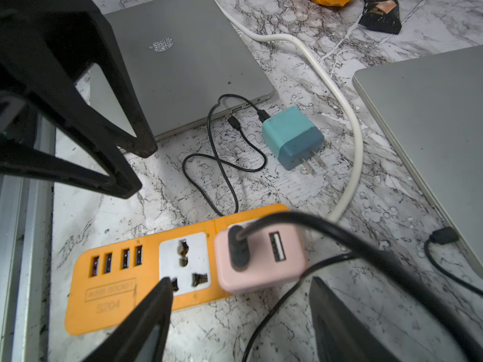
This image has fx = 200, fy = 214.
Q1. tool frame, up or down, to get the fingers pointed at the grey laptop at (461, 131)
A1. up

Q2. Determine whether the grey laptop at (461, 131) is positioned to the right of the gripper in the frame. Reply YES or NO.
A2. YES.

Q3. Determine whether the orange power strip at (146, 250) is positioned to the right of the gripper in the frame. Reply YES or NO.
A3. NO.

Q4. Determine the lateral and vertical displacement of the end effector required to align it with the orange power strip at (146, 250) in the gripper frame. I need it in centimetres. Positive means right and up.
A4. -6.9, -2.2

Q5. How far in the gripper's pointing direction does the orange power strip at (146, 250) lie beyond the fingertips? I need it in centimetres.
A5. 4.4

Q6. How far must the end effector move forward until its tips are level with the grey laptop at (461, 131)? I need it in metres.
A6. 0.128

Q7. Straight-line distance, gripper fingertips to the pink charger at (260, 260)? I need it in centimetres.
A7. 1.7

